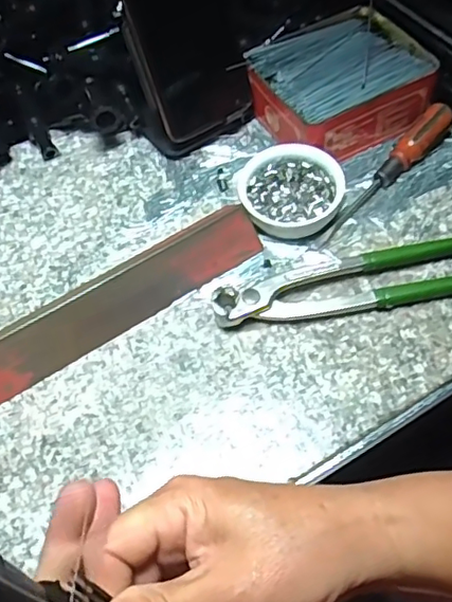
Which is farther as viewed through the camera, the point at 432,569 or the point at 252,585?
the point at 432,569

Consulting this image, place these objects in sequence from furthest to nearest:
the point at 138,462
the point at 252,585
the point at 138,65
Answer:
the point at 138,65 → the point at 138,462 → the point at 252,585

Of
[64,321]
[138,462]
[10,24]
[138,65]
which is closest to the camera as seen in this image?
[138,462]

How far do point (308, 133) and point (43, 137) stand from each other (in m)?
0.216

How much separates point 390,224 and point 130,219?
0.190m

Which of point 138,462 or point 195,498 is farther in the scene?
point 138,462

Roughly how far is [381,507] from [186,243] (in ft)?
0.729

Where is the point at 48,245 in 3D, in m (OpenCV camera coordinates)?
(-0.130, -0.040, 0.449)

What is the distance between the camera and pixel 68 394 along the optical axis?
381mm

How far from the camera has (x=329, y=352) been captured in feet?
1.255

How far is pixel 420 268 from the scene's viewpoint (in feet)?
1.358

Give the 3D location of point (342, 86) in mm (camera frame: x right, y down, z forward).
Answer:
(87, -161, 457)

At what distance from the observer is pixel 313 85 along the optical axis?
46.2 cm

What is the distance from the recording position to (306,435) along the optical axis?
0.354 metres

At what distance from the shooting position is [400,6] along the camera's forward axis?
0.456 m

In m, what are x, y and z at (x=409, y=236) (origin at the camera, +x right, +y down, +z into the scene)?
(0.129, -0.045, 0.427)

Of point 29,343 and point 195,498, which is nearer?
point 195,498

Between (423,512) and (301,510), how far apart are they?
5.2cm

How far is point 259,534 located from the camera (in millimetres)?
229

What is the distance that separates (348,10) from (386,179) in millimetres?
156

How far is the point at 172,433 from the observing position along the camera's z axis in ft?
1.187

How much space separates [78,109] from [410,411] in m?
0.337

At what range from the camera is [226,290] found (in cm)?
39.5
